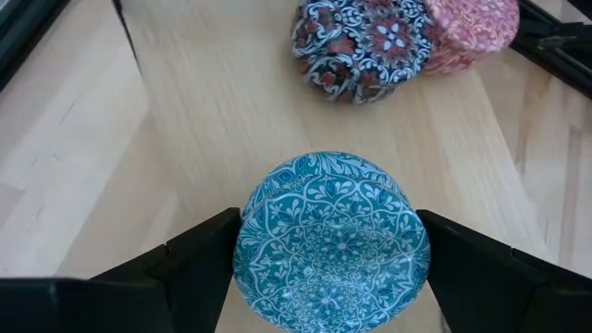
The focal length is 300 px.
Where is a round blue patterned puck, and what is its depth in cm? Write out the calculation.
Pixel: (331, 251)
Opposite edges: (237, 242), (428, 242)
Size in pixels = 428 - 237 = 191 px
Real size ~ 5.6 cm
Distance from the camera = focal length * real size / size in pixels = 300 * 5.6 / 191 = 8.8 cm
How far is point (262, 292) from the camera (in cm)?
9.0
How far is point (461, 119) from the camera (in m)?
0.18
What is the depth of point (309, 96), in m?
0.15
